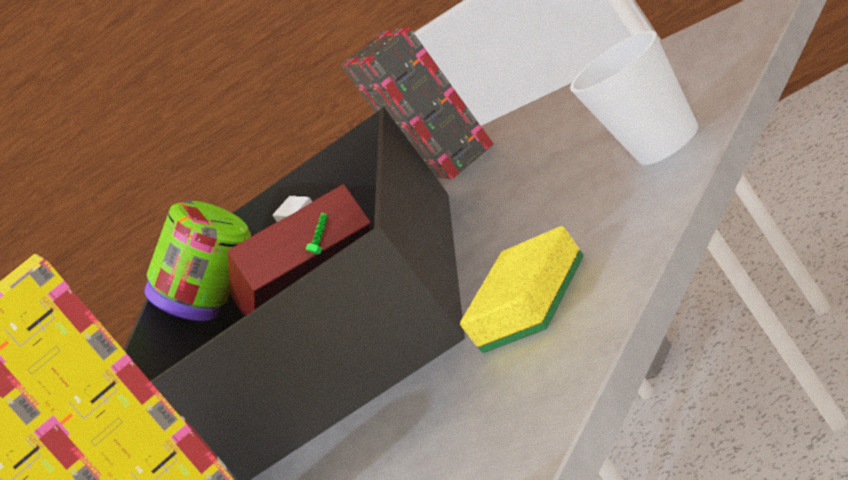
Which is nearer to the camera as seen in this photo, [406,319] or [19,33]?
[406,319]

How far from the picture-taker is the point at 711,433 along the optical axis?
8.405 ft

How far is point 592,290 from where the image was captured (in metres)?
1.10

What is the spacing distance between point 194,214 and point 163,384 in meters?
0.29

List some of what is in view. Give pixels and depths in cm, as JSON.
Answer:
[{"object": "box", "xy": [287, 247], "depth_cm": 139.1}, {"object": "bolt", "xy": [318, 235], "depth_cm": 138.5}]

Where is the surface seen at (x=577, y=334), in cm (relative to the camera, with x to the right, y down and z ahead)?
(11.3, 6.9, 105.5)

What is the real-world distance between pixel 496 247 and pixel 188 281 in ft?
1.06

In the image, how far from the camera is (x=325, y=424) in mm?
1208

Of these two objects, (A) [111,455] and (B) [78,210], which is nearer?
(A) [111,455]

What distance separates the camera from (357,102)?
152.78 inches

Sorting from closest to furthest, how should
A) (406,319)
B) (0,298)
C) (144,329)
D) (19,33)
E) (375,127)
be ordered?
(0,298) < (406,319) < (144,329) < (375,127) < (19,33)

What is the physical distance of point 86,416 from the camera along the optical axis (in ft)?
2.69

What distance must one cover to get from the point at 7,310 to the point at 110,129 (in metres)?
3.34

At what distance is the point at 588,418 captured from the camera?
3.087 feet

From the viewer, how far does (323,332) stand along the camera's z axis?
118.1cm

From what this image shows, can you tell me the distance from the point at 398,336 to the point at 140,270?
3175mm

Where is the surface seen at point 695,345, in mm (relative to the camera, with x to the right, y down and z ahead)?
(542, 211, 2870)

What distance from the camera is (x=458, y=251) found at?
138.1 cm
